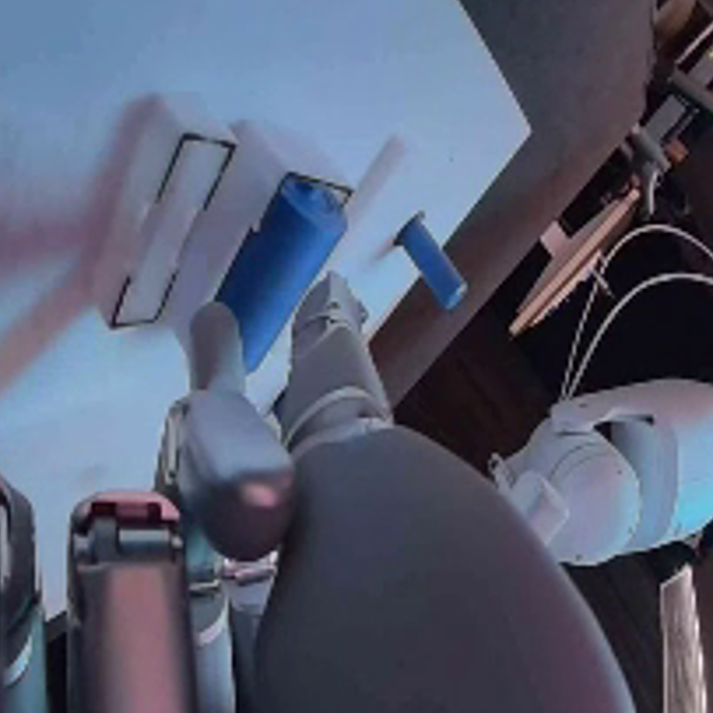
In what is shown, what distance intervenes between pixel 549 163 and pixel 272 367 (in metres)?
0.320

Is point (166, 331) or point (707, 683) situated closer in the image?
point (166, 331)

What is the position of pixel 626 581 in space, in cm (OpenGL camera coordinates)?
(143.3, -87.6, -212.0)

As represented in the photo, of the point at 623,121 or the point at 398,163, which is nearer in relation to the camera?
the point at 398,163

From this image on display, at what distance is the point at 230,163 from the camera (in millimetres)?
124

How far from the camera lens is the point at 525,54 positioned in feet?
0.779

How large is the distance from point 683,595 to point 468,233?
9.590ft

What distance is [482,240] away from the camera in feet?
1.483

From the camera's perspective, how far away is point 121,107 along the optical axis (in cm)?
10.0

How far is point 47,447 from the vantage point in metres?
0.160

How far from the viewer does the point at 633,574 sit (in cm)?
225.4

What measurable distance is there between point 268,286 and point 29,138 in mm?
82

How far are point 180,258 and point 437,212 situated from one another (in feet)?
0.651

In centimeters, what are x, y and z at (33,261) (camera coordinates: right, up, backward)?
(-8.4, 2.3, -10.6)

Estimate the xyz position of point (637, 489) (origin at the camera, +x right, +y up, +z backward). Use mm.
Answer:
(248, -84, -367)

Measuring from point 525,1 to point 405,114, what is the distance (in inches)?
3.12

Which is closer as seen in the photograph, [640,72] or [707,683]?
[640,72]

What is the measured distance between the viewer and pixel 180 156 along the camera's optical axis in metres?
0.110

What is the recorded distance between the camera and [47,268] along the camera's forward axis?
11.2 cm

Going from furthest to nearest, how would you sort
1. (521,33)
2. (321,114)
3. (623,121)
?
(623,121), (521,33), (321,114)

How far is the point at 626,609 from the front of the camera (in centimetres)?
196.6

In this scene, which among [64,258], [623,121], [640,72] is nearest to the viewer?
[64,258]

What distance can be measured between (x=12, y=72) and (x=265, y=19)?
6.5 centimetres
